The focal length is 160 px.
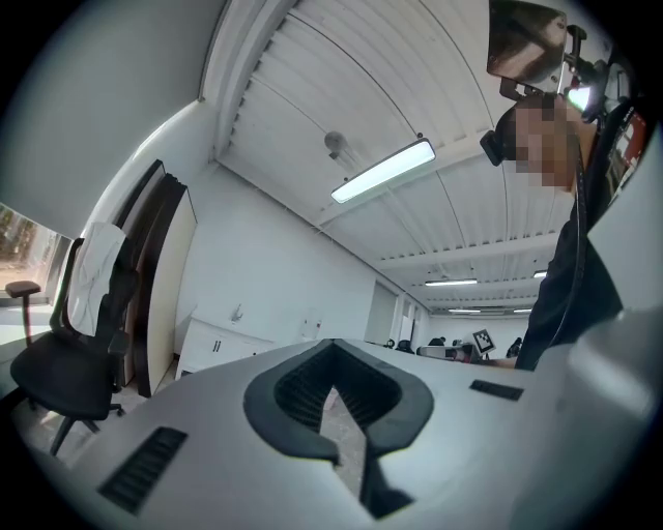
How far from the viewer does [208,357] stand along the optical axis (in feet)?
4.221

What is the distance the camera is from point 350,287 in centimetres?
344.4

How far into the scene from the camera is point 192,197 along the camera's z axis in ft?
5.465

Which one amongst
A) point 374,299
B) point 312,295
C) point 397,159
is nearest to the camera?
point 397,159

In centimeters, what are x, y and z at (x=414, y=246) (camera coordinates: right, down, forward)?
(166.9, -38.8, 290.8)

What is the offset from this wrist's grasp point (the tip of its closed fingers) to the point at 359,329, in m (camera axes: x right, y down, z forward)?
(0.660, 1.446, 3.388)

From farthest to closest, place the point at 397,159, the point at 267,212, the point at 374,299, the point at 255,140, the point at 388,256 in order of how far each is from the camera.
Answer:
the point at 374,299
the point at 388,256
the point at 267,212
the point at 255,140
the point at 397,159

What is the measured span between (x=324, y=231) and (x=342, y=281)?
1115 millimetres

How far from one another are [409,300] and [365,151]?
4.862m

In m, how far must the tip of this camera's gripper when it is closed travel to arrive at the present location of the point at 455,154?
1.802

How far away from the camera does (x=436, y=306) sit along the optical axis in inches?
193.87

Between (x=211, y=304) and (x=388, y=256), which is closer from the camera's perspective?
(x=211, y=304)

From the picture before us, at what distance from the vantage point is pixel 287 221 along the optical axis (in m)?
2.635

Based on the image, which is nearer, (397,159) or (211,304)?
(397,159)

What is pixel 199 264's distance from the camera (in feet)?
5.647

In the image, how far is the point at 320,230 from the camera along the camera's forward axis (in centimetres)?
293.1

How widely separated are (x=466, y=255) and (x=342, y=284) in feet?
8.234

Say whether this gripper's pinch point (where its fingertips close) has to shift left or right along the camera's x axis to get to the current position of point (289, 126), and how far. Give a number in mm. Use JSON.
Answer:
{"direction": "left", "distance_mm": 487}

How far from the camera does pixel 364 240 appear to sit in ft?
10.678

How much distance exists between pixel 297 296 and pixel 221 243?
1.461 m

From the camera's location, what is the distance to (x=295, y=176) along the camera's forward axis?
2.121 meters

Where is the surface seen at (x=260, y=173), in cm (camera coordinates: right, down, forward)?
(-112.6, -147.6, 214.5)

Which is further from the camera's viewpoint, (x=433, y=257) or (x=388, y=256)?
(x=388, y=256)

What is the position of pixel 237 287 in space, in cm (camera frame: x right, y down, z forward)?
(-133.5, 30.1, 202.6)

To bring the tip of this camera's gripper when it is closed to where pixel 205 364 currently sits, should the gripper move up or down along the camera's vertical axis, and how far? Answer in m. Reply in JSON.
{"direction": "down", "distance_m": 1.015}

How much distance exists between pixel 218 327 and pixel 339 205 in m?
2.291

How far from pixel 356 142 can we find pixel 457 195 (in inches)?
55.16
